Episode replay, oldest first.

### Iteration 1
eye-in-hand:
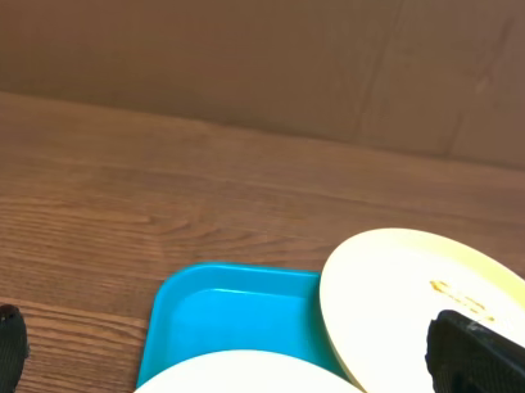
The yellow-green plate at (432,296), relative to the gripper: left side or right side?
Pretty sure it's right.
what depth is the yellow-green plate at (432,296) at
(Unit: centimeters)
Close to 32.8 cm.

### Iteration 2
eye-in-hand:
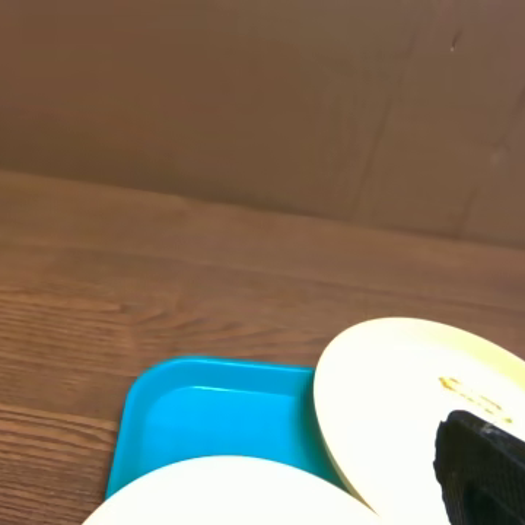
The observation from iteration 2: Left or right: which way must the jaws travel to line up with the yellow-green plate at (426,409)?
For the yellow-green plate at (426,409), it's right.
